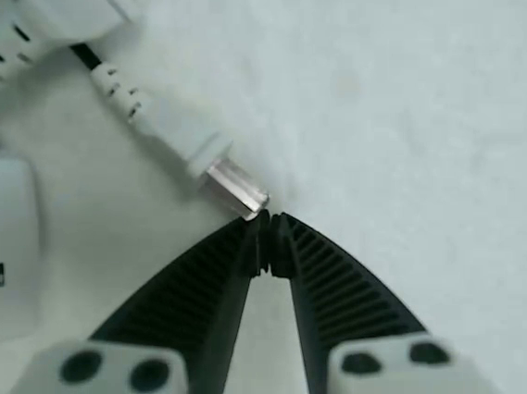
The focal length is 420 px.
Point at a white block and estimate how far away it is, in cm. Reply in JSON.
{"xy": [7, 255], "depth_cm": 10.8}
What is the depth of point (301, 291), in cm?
9.6
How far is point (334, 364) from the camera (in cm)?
7.3
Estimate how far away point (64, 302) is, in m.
0.134
